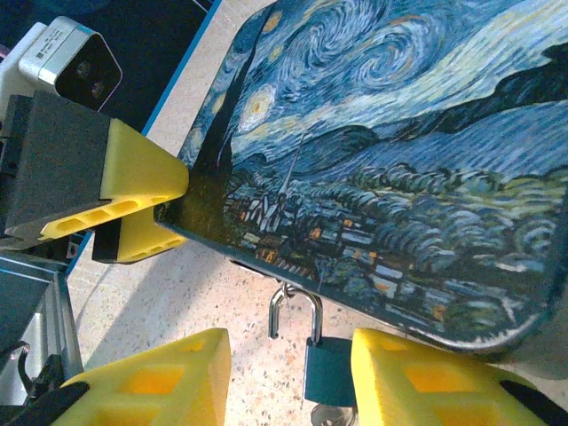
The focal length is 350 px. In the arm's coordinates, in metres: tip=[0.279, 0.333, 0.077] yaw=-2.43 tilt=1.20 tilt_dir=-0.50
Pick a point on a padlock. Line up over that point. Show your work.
Padlock: pixel (328, 379)
Spot straight below the gripper: (290, 345)
Offset right in the picture ≈ -0.021 m, ignoring height (the point only appears right of the landing spot because of the viewpoint)
Offset up in the picture ≈ -0.001 m
Picture right, in the arm's axes = (cos(yaw), sin(yaw)) = (cos(-2.43), sin(-2.43)) = (-0.757, -0.653)
Picture up, in the arm's axes = (-sin(yaw), cos(yaw)) = (0.653, -0.757)
Move = offset right * picture right + offset up * picture up = -0.021 * (-0.757, -0.653) + (-0.001) * (0.653, -0.757) = (0.015, 0.014) m
Goal = tip + move = (0.279, 0.333) + (0.015, 0.014) = (0.294, 0.347) m
Distance to move = sqrt(0.015^2 + 0.014^2) = 0.021 m
Already lined up (within 0.02 m)? 0.021 >= 0.02, so no
